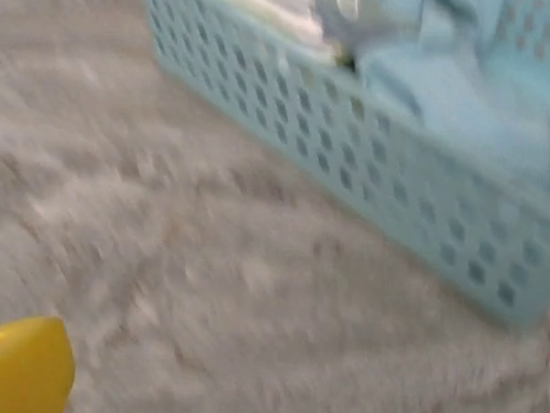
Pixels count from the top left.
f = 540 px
side shift to align with the t-shirt seen at <441, 10> (metres; count right as positive)	0.073
remaining end effector advance to the t-shirt seen at <441, 10> (metres)	0.293
